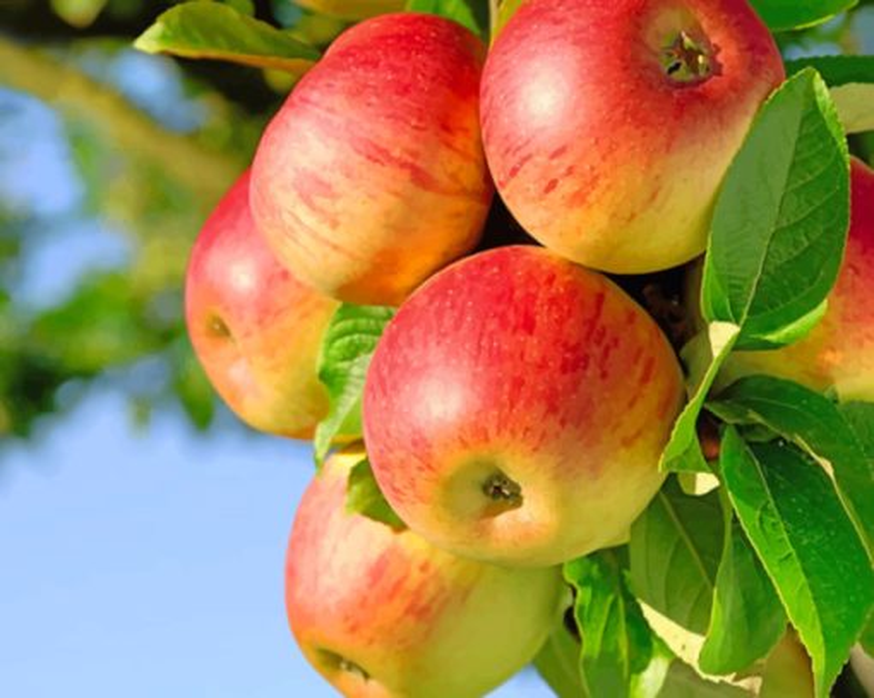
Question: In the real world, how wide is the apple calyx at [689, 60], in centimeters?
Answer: It measures about 1.3 centimeters.

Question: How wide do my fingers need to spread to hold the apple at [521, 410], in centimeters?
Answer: 7.3 centimeters, roughly.

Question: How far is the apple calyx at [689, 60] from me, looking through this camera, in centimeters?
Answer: That's 64.4 centimeters.

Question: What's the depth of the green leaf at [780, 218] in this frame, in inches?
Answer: Roughly 25.3 inches.

